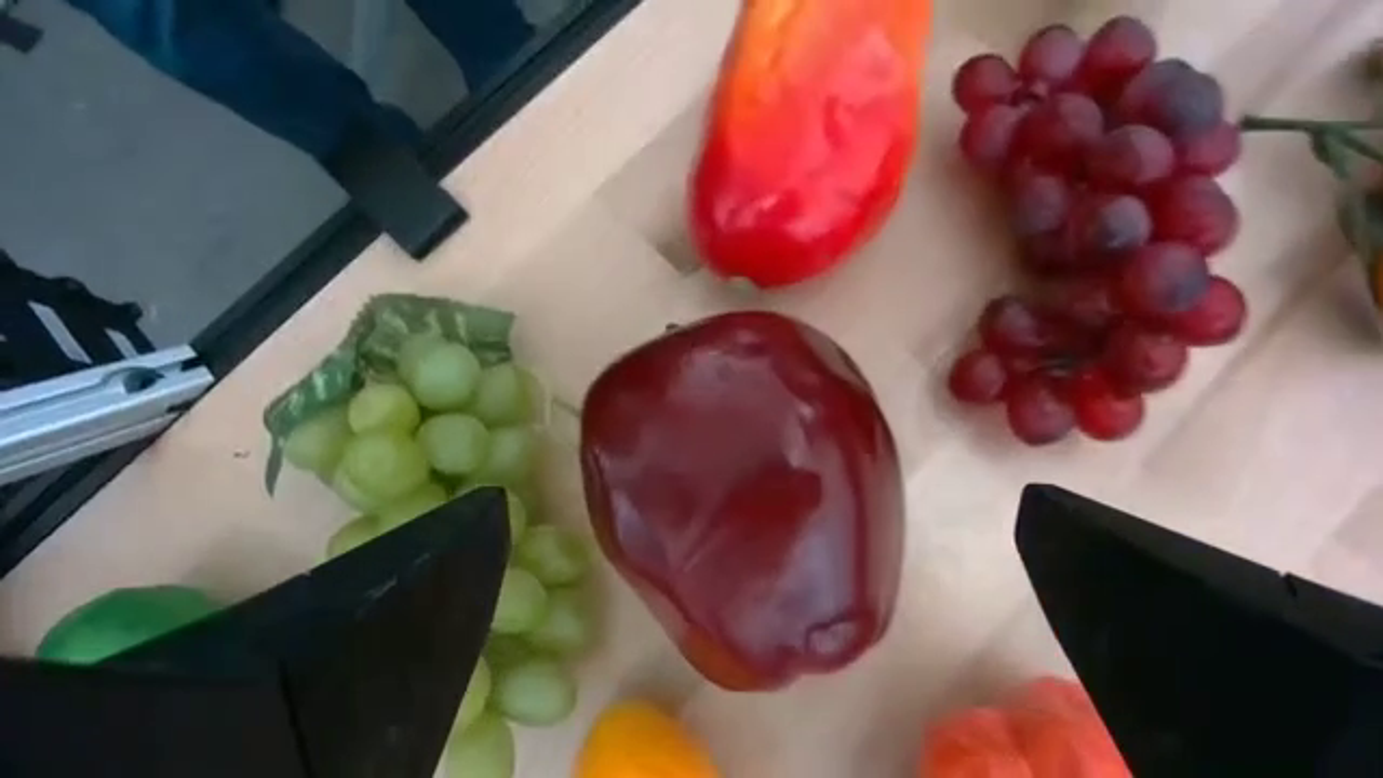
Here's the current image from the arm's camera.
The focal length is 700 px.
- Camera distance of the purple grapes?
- about 17.5 cm
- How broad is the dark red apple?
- about 7.3 cm
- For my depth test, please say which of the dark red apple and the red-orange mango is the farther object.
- the red-orange mango
